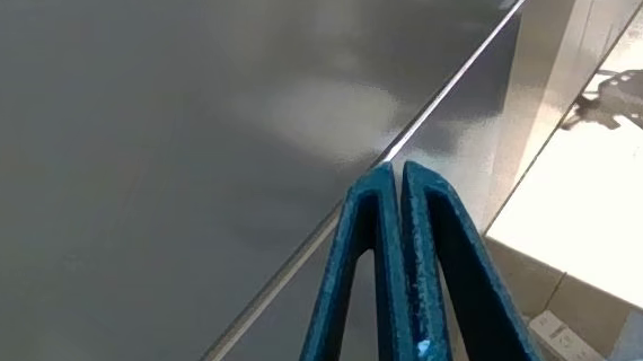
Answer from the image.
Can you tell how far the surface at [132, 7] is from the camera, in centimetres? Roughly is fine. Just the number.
30
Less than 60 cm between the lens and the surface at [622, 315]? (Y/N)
N
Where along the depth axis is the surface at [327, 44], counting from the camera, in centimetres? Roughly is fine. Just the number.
44
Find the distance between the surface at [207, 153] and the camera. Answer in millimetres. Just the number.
382
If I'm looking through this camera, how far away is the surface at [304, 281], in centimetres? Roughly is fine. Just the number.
55
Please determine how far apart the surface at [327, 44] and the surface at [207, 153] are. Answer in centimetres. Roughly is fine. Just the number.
11
